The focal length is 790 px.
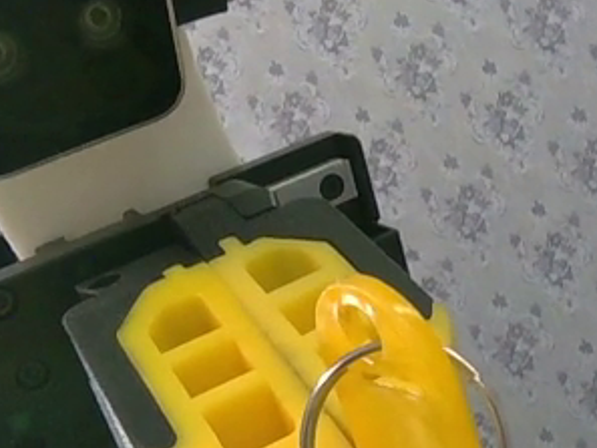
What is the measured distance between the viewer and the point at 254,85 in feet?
2.31

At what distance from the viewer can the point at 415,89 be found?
695mm

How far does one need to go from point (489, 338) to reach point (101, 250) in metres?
0.59

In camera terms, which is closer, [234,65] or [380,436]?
[380,436]

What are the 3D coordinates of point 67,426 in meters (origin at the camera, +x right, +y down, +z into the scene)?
(-0.046, 0.040, 0.151)

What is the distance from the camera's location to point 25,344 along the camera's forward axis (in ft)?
0.47

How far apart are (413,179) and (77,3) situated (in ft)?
1.93

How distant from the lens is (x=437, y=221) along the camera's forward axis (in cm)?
69.6

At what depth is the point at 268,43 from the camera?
0.70 metres

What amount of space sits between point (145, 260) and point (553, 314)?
23.95 inches

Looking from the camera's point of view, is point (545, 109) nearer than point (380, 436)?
No

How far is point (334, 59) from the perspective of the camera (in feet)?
2.29

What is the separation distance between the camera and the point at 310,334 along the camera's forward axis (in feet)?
0.39

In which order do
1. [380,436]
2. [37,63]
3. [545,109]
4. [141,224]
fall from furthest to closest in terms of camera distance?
1. [545,109]
2. [141,224]
3. [37,63]
4. [380,436]

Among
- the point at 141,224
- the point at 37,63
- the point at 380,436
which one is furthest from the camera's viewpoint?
the point at 141,224

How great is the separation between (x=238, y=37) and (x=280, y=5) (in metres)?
0.05

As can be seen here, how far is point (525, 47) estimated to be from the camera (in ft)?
2.26

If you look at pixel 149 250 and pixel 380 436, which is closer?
pixel 380 436

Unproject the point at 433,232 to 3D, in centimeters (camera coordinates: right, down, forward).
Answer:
(11.9, 0.8, 69.7)

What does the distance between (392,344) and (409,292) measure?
0.128 ft

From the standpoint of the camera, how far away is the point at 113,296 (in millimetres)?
130

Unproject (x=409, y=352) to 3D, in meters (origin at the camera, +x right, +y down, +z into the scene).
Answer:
(0.012, 0.014, 0.083)
